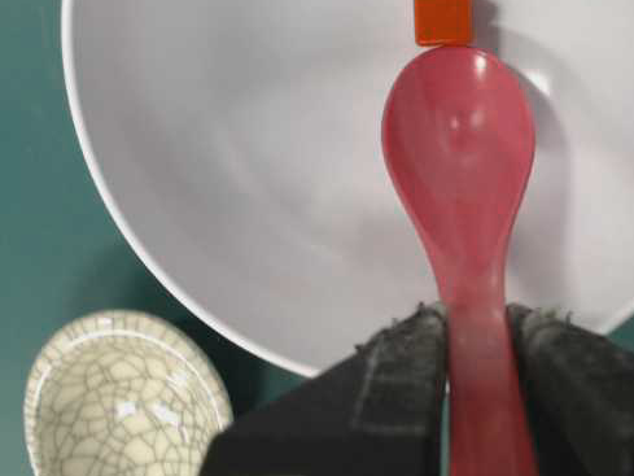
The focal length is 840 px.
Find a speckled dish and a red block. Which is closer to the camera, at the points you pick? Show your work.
Speckled dish: at (110, 419), depth: about 26.5 cm
Red block: at (441, 14), depth: about 21.5 cm
Comparison: 21.5 < 26.5
Answer: red block
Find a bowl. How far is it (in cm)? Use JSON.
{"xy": [235, 160], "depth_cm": 22.2}
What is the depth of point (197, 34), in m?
0.212
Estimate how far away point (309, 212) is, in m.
0.228
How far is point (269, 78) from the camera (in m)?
0.228
